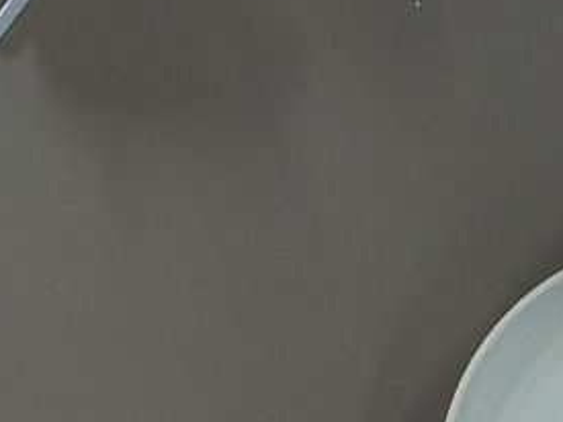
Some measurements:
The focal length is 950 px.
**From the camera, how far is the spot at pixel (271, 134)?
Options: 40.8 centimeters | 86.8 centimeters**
40.8 centimeters

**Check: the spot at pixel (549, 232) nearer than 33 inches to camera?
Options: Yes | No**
Yes

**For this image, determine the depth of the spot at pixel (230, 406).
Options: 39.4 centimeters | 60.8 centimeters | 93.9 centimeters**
39.4 centimeters

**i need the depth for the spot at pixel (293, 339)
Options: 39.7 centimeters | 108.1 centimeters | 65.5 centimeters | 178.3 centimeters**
39.7 centimeters

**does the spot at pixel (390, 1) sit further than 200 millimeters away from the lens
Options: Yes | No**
Yes

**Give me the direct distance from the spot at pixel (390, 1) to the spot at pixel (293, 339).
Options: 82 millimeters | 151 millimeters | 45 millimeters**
151 millimeters

